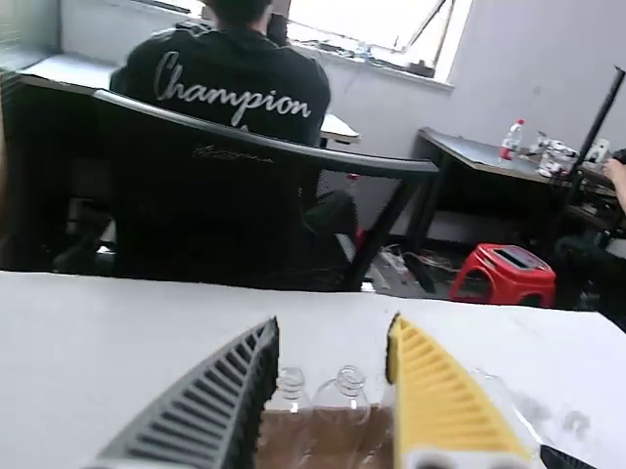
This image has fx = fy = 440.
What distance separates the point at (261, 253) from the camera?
71.9 cm

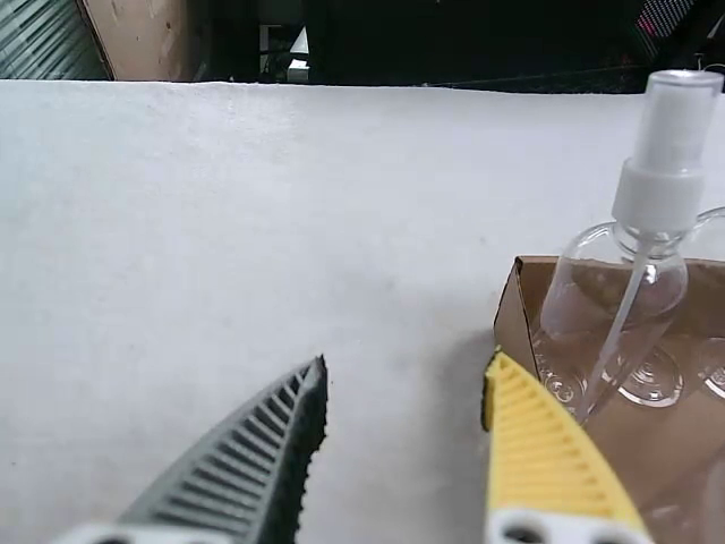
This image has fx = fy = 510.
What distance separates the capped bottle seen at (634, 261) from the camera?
16.3 cm

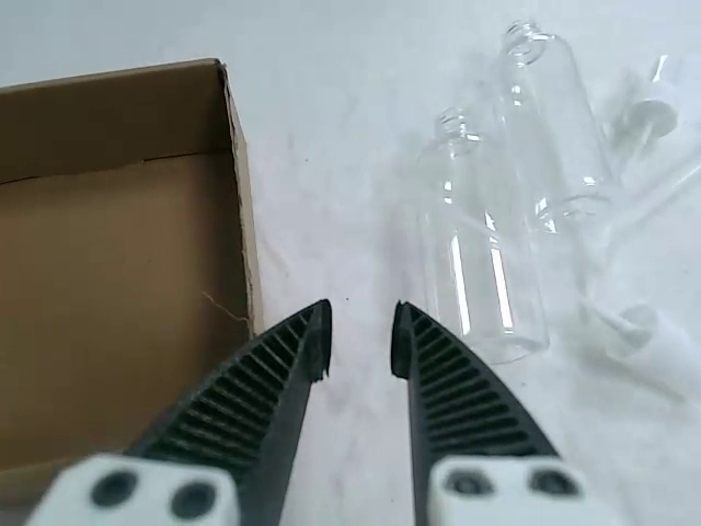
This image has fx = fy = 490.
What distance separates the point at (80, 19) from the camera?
32.4 cm

